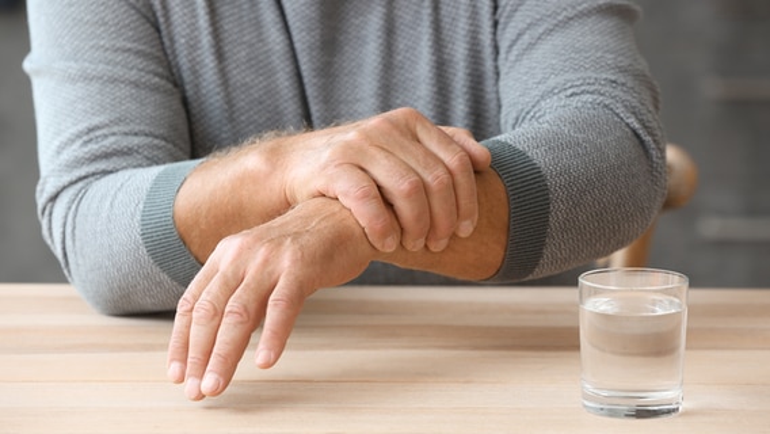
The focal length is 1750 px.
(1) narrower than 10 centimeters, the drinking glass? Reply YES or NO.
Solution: YES.
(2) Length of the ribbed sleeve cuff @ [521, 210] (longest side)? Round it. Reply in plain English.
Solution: 10 centimeters end to end.
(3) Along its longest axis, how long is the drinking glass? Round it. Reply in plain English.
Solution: It measures roughly 9 centimeters.
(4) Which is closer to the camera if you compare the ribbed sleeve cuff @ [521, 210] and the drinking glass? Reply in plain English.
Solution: It's the drinking glass.
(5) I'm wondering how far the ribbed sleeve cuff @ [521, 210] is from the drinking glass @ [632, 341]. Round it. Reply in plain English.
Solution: The distance is about 27 centimeters.
